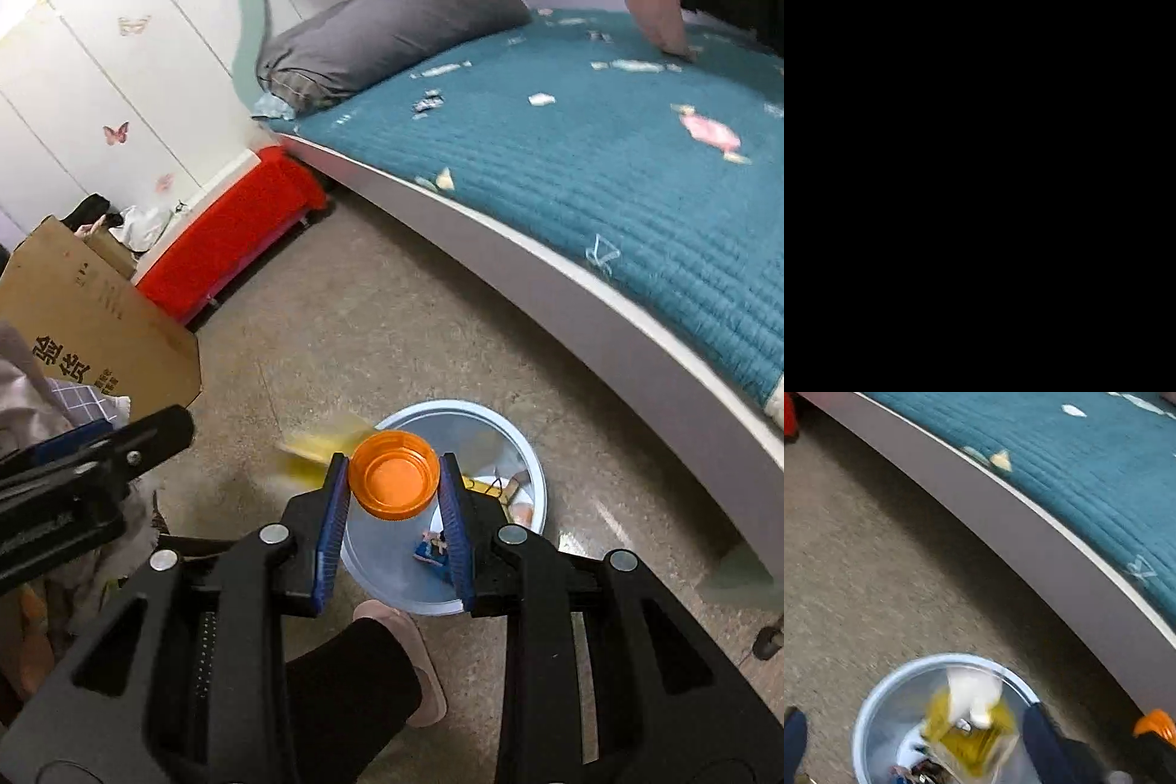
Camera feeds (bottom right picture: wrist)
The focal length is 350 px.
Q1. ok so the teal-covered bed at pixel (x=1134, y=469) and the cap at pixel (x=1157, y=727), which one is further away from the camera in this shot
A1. The teal-covered bed is further away.

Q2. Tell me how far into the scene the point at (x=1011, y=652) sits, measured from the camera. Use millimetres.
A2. Somewhere near 744 millimetres.

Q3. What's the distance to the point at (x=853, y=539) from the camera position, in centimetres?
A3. Maybe 88.0 centimetres.

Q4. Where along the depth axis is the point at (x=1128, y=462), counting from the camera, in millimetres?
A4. Close to 462 millimetres.

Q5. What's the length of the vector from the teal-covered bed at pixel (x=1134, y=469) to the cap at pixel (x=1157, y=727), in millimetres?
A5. roughly 415 millimetres

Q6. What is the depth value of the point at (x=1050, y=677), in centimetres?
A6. Approximately 72.0 centimetres.

